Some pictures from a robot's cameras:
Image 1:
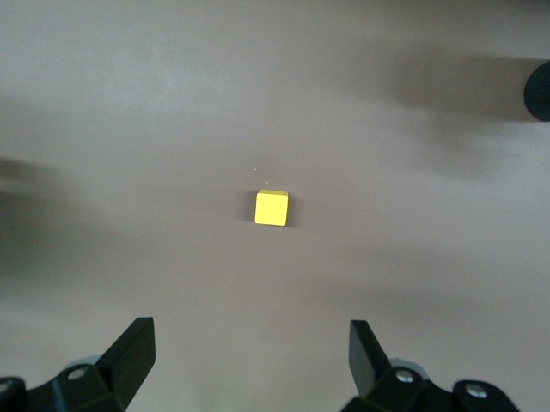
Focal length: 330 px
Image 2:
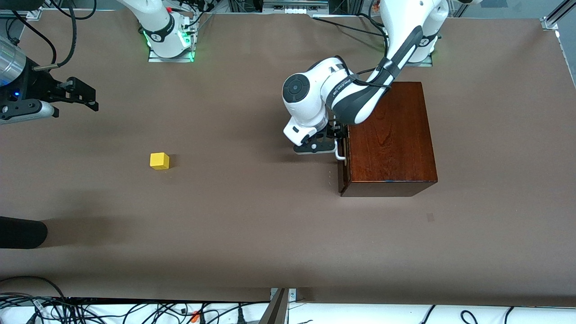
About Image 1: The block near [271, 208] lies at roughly 529 millimeters from the camera.
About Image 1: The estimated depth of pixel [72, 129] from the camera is 564 millimeters.
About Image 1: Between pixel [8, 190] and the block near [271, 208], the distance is 476 millimeters.
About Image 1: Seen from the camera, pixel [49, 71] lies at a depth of 548 millimeters.
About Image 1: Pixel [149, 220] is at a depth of 588 millimeters.
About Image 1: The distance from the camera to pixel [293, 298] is 605 millimeters.
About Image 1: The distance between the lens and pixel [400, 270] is 588 millimeters.
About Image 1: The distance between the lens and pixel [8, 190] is 587 millimeters.
